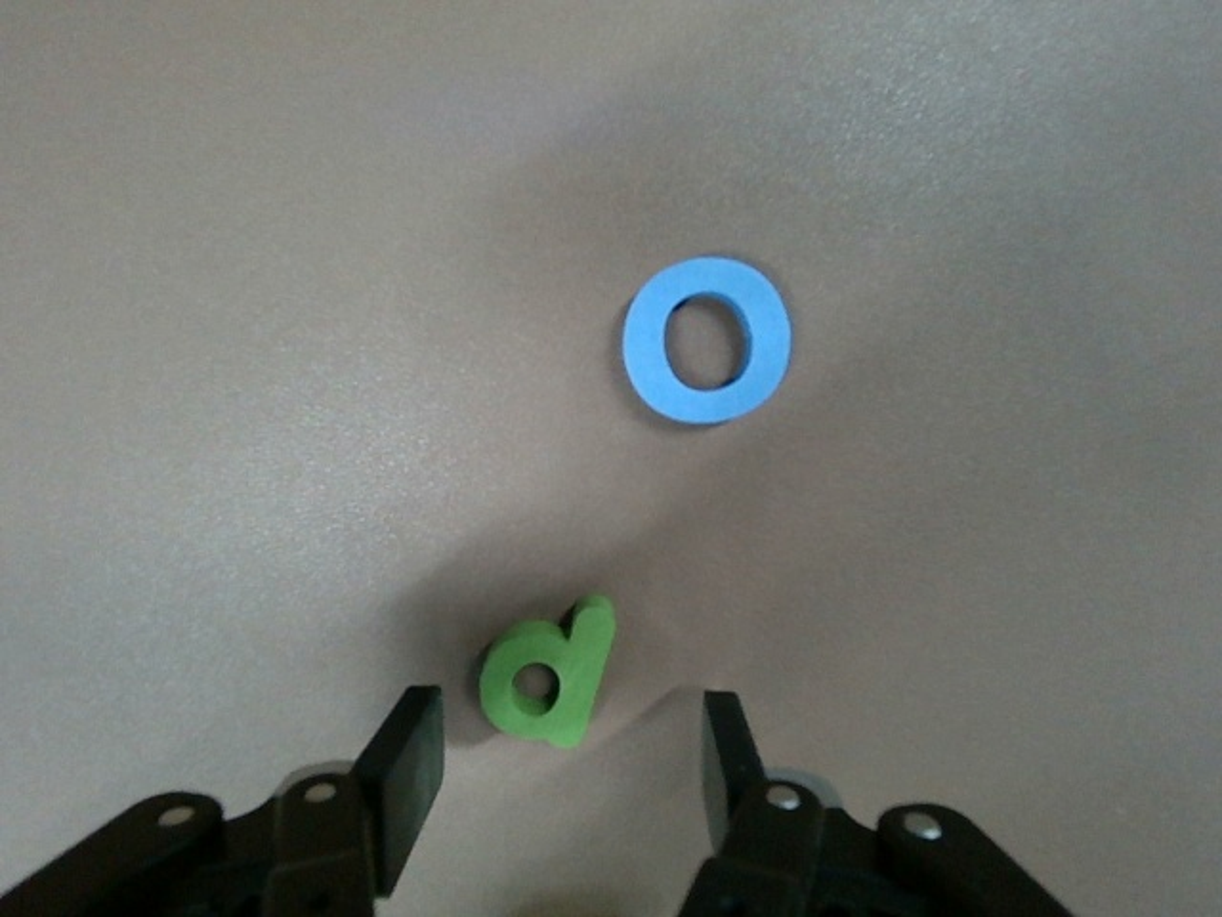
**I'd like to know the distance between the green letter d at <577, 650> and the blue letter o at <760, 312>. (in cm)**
7.7 centimetres

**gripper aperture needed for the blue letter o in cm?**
3.2 centimetres

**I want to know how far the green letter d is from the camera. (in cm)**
15.2 centimetres

